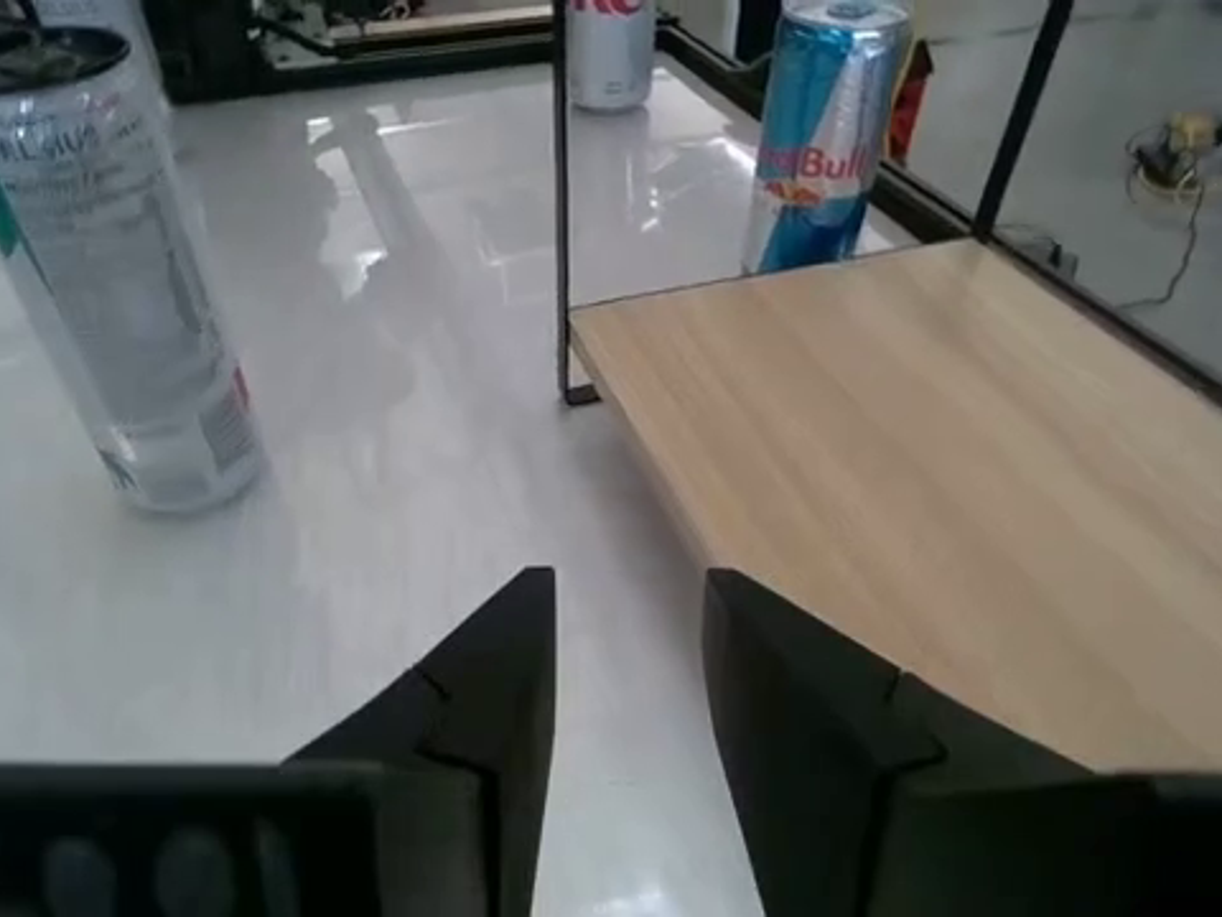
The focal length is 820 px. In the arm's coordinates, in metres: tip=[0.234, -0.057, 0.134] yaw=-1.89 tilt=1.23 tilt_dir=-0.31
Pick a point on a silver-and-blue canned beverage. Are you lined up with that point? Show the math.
Silver-and-blue canned beverage: pixel (836, 118)
Where the gripper would land if lowered straight down: below the picture
Offset right in the picture: about 0.104 m
Offset up in the picture: about 0.283 m
Picture right, in the arm's axes = (cos(yaw), sin(yaw)) = (cos(-1.89), sin(-1.89)) = (-0.314, -0.949)
Picture up, in the arm's axes = (-sin(yaw), cos(yaw)) = (0.949, -0.314)
Move = offset right * picture right + offset up * picture up = 0.104 * (-0.314, -0.949) + 0.283 * (0.949, -0.314) = (0.236, -0.188) m
New position = tip + move = (0.234, -0.057) + (0.236, -0.188) = (0.470, -0.245) m
Distance to move = sqrt(0.236^2 + (-0.188)^2) = 0.302 m
Lined up (within 0.02 m)? 0.302 >= 0.02, so no
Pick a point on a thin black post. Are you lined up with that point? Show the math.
Thin black post: pixel (1006, 156)
Where the gripper would land if lowered straight down: below the picture
Offset right in the picture: about 0.185 m
Offset up in the picture: about 0.289 m
Picture right, in the arm's axes = (cos(yaw), sin(yaw)) = (cos(-1.89), sin(-1.89)) = (-0.314, -0.949)
Picture up, in the arm's axes = (-sin(yaw), cos(yaw)) = (0.949, -0.314)
Move = offset right * picture right + offset up * picture up = 0.185 * (-0.314, -0.949) + 0.289 * (0.949, -0.314) = (0.216, -0.266) m
New position = tip + move = (0.234, -0.057) + (0.216, -0.266) = (0.450, -0.323) m
Distance to move = sqrt(0.216^2 + (-0.266)^2) = 0.343 m
Lined up (within 0.02 m)? 0.343 >= 0.02, so no
